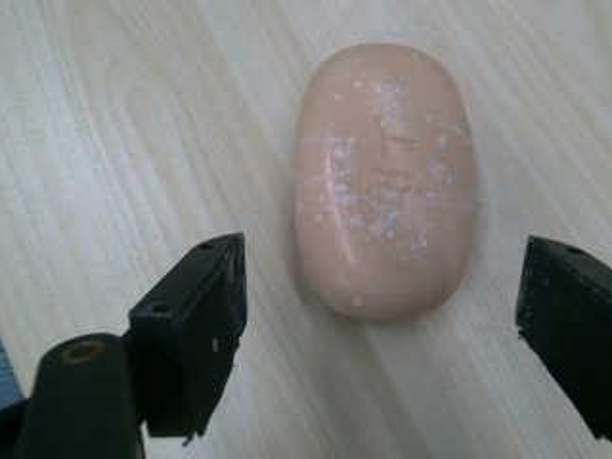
Question: What's the overall length of the pale peach oval soap bar? Use a full sentence.
Answer: The span of the pale peach oval soap bar along its longest direction is 0.090 m.

Question: How far should the jaws open to grab the pale peach oval soap bar? Use a full sentence.
Answer: The span of the pale peach oval soap bar from edge to edge is 0.056 m.

Question: At what distance from the camera does the pale peach oval soap bar appear? Use a full sentence.
Answer: The camera is separated from the pale peach oval soap bar by 0.128 m.

